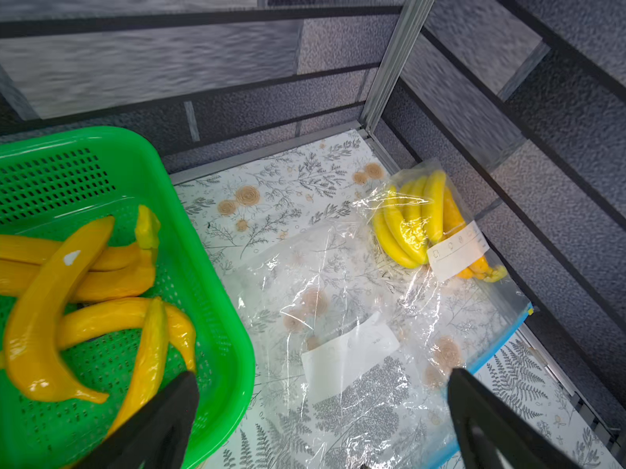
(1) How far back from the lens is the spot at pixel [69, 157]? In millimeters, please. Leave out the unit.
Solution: 330
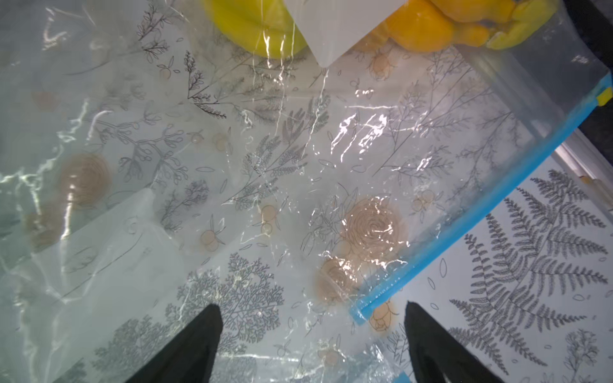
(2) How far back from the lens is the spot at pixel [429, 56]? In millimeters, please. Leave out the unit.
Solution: 167
